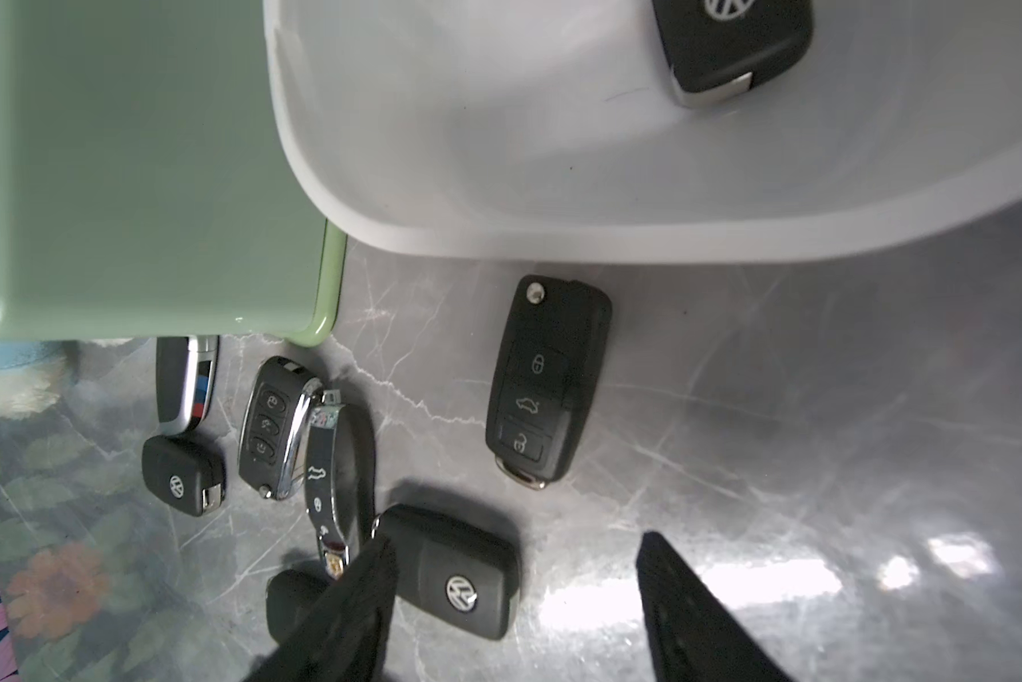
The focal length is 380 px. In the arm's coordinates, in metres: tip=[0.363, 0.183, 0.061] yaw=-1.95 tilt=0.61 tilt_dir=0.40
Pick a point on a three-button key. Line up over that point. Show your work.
Three-button key: pixel (549, 381)
Going straight down, the gripper lands at: (565, 479)
Gap right in the picture: about 0.000 m
Gap up in the picture: about 0.035 m
Picture right, in the arm's axes = (cos(yaw), sin(yaw)) = (cos(-1.95), sin(-1.95)) = (-0.370, -0.929)
Picture up, in the arm's axes = (-sin(yaw), cos(yaw)) = (0.929, -0.370)
Move = gap right * picture right + gap up * picture up = 0.000 * (-0.370, -0.929) + 0.035 * (0.929, -0.370) = (0.033, -0.013) m
Target = tip + move = (0.363, 0.183) + (0.033, -0.013) = (0.396, 0.170) m
Distance to move = sqrt(0.033^2 + (-0.013)^2) = 0.035 m
Lined up before the move (within 0.02 m)? 0.035 >= 0.02, so no
